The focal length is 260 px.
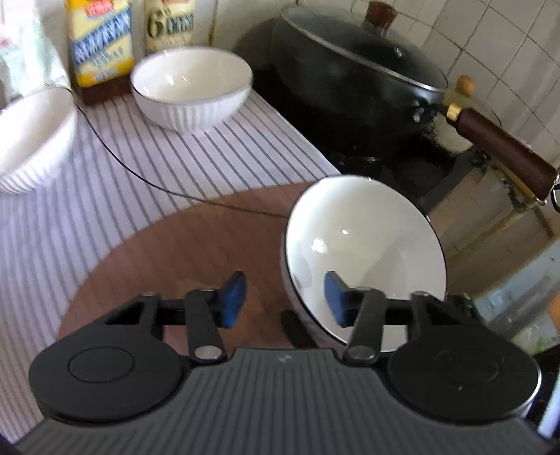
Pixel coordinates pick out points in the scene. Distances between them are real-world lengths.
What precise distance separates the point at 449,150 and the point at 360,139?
0.827ft

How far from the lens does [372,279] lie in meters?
0.190

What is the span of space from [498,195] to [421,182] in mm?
516

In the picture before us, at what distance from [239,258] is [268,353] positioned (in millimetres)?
142

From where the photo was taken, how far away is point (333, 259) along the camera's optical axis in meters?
0.191

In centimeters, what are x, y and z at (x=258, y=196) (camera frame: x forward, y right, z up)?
(23.2, -2.1, 1.9)

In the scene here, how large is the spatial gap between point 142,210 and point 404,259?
0.701 ft

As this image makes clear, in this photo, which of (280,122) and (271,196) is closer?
(271,196)

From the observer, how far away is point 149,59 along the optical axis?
0.213m

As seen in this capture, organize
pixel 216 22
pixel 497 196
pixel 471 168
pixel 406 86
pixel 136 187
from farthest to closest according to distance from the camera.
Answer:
pixel 497 196 > pixel 471 168 > pixel 216 22 > pixel 406 86 > pixel 136 187

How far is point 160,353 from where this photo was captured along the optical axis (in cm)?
5.6

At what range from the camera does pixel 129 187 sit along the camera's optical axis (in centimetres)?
20.4

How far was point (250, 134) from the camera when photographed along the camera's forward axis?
26.9 cm

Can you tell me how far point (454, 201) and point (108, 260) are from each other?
65.5 centimetres

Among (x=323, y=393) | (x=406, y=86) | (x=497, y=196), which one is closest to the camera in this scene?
(x=323, y=393)

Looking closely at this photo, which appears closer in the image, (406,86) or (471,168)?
(406,86)

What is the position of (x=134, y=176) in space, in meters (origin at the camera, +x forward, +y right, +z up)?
(0.210, -0.134, 0.038)

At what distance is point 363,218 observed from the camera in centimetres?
19.4

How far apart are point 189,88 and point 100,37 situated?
5.11 inches

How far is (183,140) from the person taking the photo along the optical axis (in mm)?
244

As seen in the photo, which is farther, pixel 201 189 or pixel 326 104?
pixel 326 104

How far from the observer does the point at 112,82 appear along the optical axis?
9.21 inches

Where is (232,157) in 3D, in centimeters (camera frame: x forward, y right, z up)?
(24.7, -4.8, 5.9)
